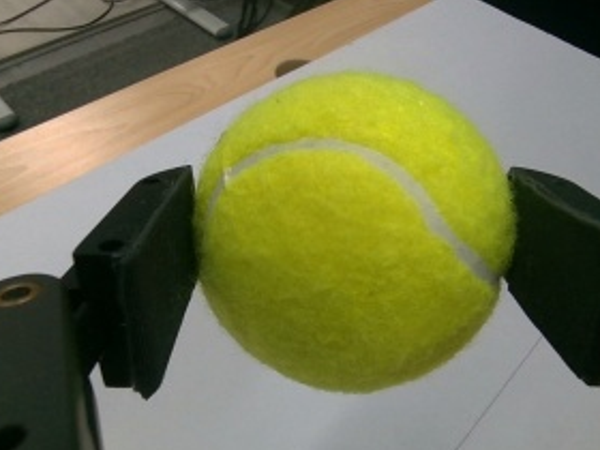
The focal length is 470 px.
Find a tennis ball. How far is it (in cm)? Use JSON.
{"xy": [354, 219], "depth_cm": 8.5}
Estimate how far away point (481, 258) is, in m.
0.092
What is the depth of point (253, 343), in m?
0.101
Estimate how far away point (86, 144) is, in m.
0.390
